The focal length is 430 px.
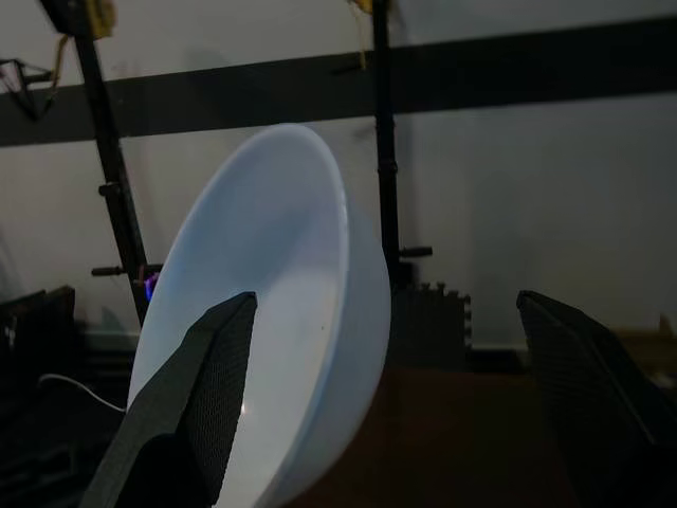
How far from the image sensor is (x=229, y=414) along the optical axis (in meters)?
0.084

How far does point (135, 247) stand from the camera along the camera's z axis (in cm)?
107.4

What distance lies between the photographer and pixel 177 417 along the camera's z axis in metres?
0.065

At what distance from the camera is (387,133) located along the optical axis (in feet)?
3.155

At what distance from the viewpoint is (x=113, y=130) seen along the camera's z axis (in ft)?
3.329

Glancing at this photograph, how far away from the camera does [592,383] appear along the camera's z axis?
0.076m

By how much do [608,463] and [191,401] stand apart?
0.228 feet

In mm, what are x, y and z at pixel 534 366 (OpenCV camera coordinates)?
(48, 29, 104)

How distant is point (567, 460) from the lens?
0.283 ft

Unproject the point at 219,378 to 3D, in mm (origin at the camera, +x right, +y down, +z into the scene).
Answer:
(-22, 24, 79)

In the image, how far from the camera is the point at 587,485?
0.255ft

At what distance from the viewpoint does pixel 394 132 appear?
969 millimetres

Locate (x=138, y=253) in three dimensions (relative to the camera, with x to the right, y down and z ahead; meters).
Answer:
(-0.507, 0.016, 1.080)
